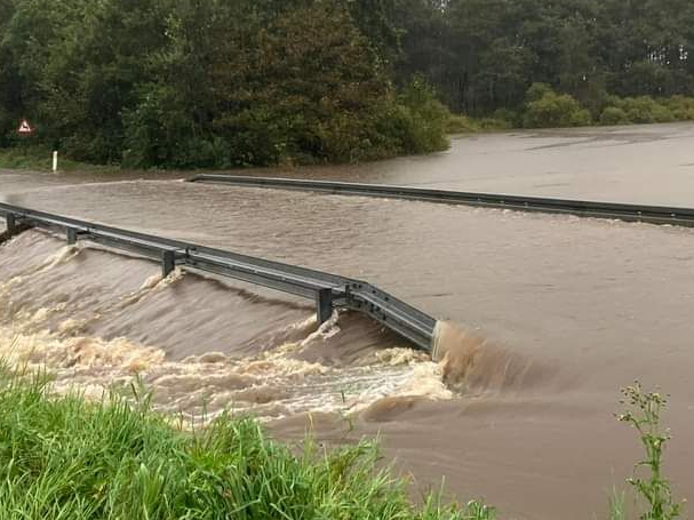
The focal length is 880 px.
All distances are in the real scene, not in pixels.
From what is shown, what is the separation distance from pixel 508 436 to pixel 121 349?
5.23 m

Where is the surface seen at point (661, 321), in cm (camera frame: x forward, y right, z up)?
(871, 309, -60)

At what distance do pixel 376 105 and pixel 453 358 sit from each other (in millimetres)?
29681

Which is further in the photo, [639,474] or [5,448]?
[639,474]

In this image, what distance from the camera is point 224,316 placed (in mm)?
10429

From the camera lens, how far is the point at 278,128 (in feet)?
115

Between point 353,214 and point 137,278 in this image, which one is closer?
point 137,278

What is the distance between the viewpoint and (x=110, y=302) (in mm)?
12201

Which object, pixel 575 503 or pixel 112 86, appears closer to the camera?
pixel 575 503

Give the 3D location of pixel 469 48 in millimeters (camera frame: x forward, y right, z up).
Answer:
(78686, 11071, 19143)

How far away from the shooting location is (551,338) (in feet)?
27.4

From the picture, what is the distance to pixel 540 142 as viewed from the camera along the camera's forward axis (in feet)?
151

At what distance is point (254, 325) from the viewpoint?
9.91m

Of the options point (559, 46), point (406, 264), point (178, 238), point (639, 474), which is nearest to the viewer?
point (639, 474)

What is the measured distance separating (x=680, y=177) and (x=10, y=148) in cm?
3688

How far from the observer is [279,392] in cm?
777

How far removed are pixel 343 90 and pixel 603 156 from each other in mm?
10567

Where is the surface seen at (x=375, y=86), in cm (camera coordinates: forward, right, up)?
(3672, 120, 732)

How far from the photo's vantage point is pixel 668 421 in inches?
248

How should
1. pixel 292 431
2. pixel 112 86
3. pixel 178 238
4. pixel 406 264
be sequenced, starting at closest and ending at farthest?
pixel 292 431, pixel 406 264, pixel 178 238, pixel 112 86

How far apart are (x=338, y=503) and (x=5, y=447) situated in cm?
169

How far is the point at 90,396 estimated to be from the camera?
24.8 ft

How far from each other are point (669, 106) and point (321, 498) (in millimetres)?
77308
